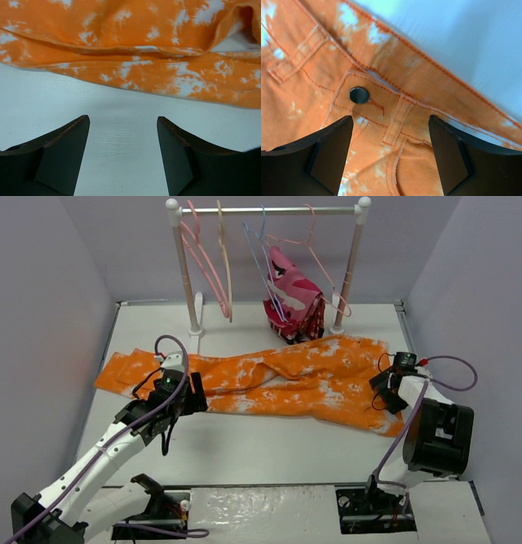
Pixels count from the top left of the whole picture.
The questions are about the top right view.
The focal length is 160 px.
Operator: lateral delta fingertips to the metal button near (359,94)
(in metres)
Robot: The TCP must translate sideways to align with the metal button near (359,94), by 0.027 m to the left.
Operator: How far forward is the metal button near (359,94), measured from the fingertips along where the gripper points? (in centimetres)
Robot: Counting only the direction the gripper points, the metal button near (359,94) is ahead of the jaw tips by 1.2 cm.
